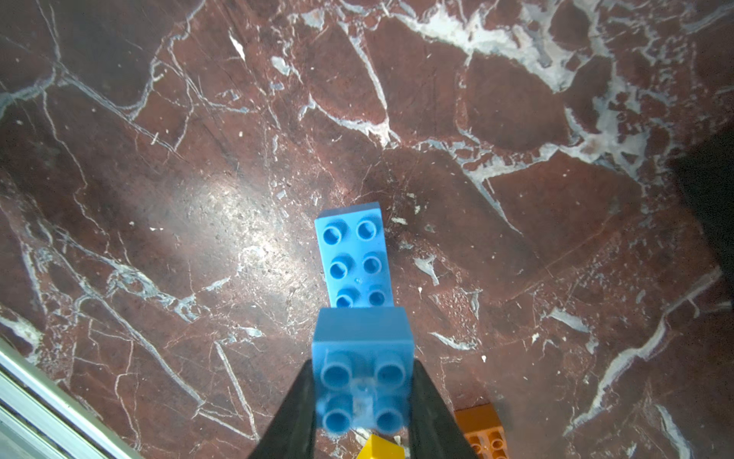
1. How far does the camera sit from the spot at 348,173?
17.3 centimetres
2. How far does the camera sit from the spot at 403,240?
18.2 centimetres
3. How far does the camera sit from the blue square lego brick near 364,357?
7.9 centimetres
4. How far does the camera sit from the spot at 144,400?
22.1 centimetres
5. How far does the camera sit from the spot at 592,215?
17.4 centimetres
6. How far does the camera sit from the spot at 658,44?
15.0 centimetres
